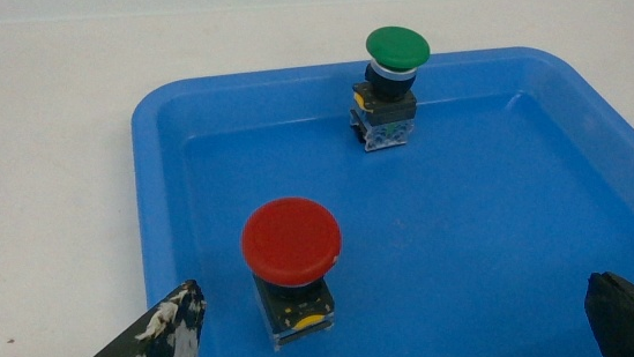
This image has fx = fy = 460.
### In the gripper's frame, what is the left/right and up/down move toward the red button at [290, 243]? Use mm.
34 millimetres to the left, 36 millimetres down

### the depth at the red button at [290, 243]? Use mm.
approximately 175 millimetres

